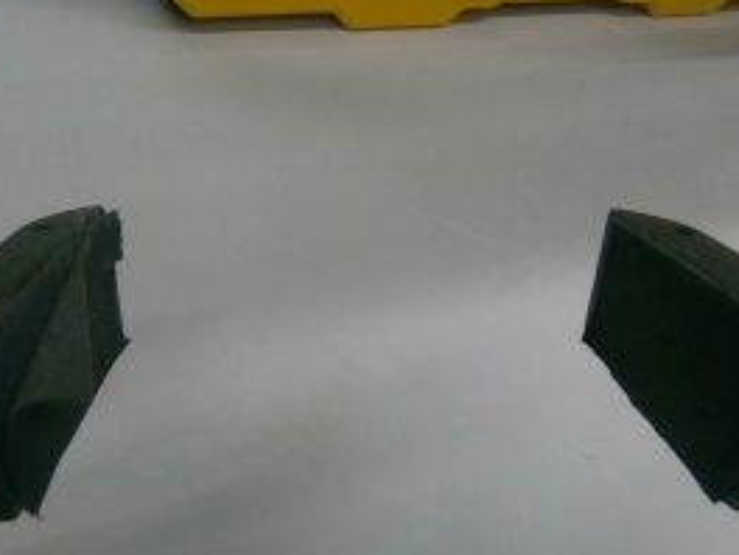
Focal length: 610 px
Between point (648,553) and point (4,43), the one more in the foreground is point (648,553).
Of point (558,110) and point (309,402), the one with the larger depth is point (558,110).
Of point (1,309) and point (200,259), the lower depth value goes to point (1,309).
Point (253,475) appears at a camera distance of 4.9 in.
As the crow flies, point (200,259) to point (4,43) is 4.5 in.
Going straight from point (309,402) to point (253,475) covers 0.9 in.
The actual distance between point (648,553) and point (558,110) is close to 6.9 in.
